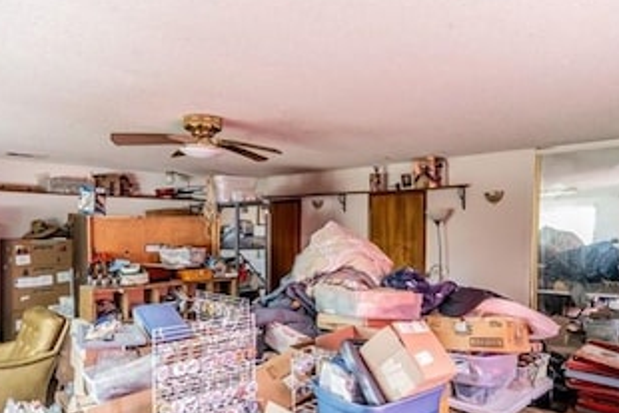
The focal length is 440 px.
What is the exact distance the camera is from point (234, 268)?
178 inches

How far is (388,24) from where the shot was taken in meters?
1.61

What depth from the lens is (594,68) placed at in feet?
6.87

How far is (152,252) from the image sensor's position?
13.2 feet

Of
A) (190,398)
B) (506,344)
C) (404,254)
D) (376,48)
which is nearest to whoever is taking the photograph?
(190,398)

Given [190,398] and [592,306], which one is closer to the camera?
[190,398]

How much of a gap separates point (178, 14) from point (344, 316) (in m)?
1.75

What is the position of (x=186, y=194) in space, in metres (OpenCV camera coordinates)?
(-1.71, -0.14, 5.90)

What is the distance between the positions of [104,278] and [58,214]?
6.76 feet

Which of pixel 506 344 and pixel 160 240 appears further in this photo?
pixel 160 240

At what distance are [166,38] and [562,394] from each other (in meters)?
4.05

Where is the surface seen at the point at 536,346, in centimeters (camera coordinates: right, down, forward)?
(135, 85, 268)

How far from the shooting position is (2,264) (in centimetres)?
464

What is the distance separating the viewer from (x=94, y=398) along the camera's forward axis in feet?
5.06

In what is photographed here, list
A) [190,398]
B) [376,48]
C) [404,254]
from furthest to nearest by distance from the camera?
[404,254]
[376,48]
[190,398]

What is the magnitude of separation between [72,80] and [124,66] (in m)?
0.40

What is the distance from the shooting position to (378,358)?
1.49 meters

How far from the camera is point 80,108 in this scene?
8.74ft

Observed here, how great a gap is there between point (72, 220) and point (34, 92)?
3.05m

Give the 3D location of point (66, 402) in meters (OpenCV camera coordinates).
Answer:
(-1.19, 0.95, 2.03)

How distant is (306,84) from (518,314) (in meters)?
1.78

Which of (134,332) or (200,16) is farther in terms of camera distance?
(134,332)

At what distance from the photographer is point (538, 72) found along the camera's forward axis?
2.14 m
